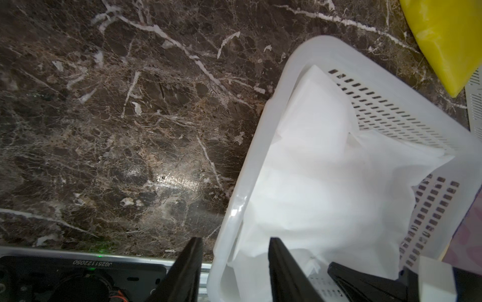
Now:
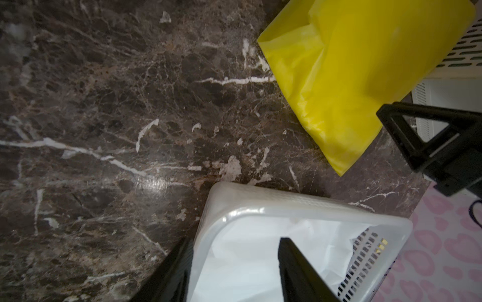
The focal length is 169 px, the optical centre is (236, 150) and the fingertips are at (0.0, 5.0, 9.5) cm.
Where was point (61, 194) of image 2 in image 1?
[151, 81]
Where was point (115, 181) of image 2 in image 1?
[194, 82]
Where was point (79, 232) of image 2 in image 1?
[154, 126]
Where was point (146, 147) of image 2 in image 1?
[225, 56]
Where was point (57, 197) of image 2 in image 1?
[148, 83]
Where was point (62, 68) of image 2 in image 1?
out of view
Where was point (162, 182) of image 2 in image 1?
[230, 96]
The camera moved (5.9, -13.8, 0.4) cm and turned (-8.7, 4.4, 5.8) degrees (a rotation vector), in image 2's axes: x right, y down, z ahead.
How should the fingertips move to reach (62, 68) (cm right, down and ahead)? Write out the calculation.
Match in image 1: out of view, so can't triangulate
Depth by eye ≈ 14.6 cm
Right of the camera ≈ -15.1 cm
Down from the camera ≈ -6.7 cm
Offset = (right, down, depth) − fingertips = (-15.1, -6.7, 14.6) − (0.0, 5.0, 9.5) = (-15.1, -11.7, 5.1) cm
Is that point where the fingertips would close? no
